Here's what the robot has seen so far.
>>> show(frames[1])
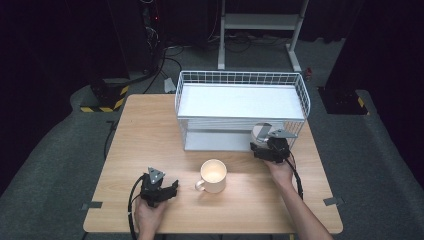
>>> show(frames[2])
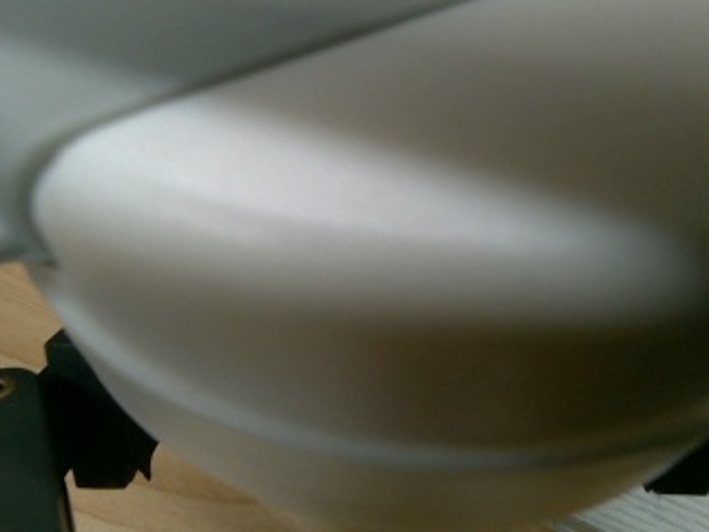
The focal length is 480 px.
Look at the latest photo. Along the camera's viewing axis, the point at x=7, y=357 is 16.6 cm out.
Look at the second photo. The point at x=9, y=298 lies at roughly 18.2 cm from the camera.
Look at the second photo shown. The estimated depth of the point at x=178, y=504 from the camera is 13.7 cm.
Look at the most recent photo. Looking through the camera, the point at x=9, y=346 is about 16.9 cm away.
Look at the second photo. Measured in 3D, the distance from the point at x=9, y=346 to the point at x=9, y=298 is 2.3 cm.
